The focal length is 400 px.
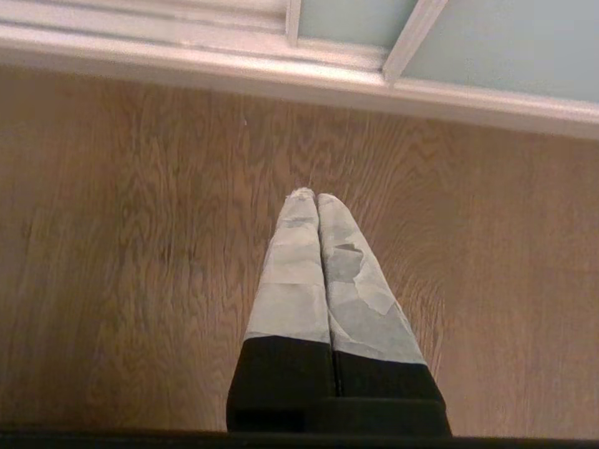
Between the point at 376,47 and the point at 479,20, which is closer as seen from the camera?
the point at 479,20

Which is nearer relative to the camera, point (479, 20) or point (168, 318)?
point (479, 20)

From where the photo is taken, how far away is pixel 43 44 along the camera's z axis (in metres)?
0.594

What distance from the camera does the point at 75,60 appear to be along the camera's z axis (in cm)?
63.0

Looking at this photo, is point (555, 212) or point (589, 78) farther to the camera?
point (555, 212)

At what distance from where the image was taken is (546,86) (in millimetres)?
592

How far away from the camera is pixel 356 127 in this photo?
0.693m

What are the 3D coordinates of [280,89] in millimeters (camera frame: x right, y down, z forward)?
(-33, -224, 667)

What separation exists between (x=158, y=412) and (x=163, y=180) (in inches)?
14.54

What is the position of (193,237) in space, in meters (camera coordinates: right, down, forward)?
(-0.175, 0.022, 0.647)

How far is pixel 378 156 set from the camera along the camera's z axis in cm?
69.1

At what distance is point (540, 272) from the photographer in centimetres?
69.6

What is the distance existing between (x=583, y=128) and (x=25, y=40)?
917 millimetres

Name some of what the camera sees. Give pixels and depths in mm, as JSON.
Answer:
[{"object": "floor track", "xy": [124, 57], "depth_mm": 609}]

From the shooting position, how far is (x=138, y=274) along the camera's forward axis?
0.631 m

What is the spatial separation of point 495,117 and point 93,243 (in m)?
0.696

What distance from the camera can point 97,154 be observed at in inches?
25.52

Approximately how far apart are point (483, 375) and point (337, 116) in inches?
19.37
